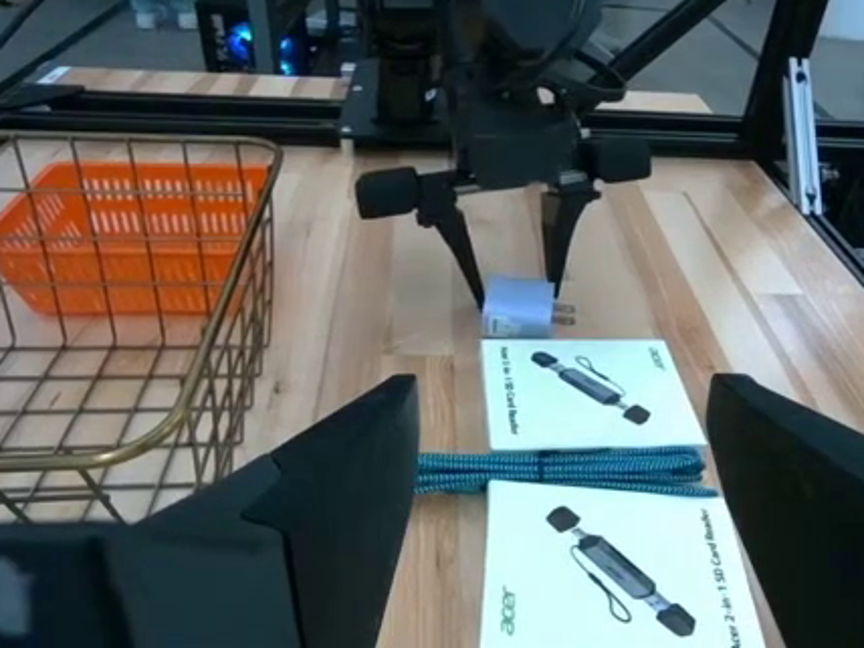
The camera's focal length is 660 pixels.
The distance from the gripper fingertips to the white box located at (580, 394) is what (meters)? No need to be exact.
0.27

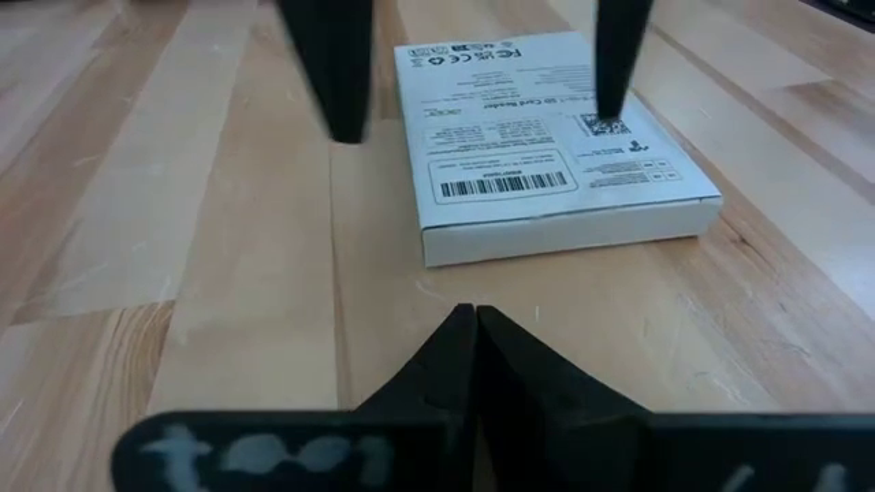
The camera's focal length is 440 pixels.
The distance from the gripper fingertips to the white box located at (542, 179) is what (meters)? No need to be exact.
0.06

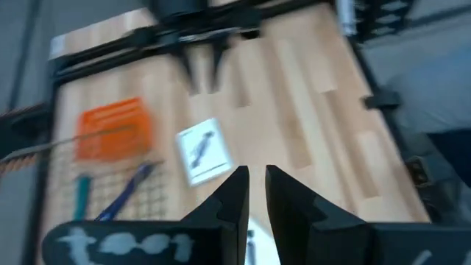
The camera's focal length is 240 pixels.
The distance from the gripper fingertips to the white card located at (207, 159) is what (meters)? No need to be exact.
0.36

